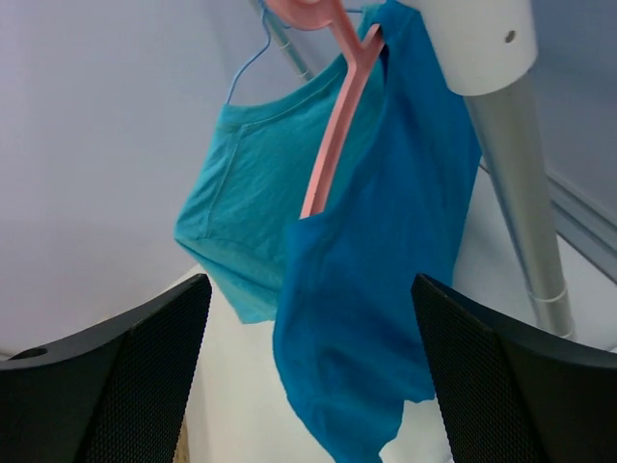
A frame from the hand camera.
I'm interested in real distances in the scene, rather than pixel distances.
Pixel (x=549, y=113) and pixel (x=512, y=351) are 56 centimetres apart.
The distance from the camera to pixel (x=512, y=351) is 8 centimetres.
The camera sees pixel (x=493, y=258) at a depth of 58 centimetres.
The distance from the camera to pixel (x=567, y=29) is 40 centimetres.
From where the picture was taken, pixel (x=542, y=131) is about 56 centimetres away.
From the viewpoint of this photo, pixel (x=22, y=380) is 6 centimetres away.
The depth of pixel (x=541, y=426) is 7 centimetres.
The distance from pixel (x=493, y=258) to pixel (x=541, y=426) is 56 centimetres.
